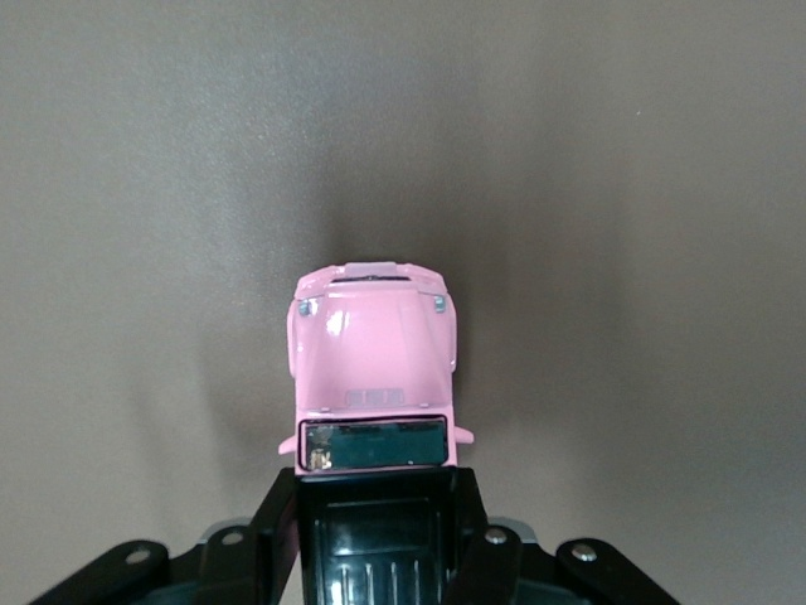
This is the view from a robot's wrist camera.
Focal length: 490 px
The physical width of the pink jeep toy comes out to 46mm.
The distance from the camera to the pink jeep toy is 131mm.
